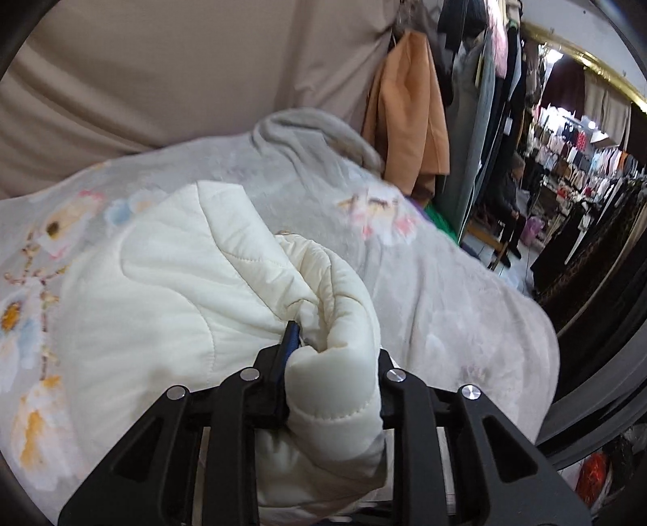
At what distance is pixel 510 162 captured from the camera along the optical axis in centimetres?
176.1

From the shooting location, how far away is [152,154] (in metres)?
0.44

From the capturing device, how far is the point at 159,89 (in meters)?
0.34

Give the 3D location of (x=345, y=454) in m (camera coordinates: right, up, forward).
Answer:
(0.008, -0.061, 0.062)

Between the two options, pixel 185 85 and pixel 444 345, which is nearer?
pixel 444 345

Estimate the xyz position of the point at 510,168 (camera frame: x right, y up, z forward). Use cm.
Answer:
(189.5, 96.2, 183.1)

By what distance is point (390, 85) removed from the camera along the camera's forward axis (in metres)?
0.54

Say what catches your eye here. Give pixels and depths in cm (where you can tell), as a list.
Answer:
- beige curtain [161,73]
- cream quilted coat [161,316]
- orange garment [409,113]: 54.4 cm
- flowered sheet [53,251]

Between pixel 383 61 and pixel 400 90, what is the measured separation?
14.4 cm

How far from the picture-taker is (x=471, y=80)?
469 millimetres

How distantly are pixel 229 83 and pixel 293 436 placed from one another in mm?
624

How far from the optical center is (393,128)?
0.57 m

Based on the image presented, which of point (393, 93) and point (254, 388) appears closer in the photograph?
point (254, 388)

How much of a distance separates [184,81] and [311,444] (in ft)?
1.97

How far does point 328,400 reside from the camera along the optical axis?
0.211ft

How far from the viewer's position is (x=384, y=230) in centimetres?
44.2

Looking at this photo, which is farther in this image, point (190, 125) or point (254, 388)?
point (190, 125)

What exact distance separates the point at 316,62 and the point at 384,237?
488 mm
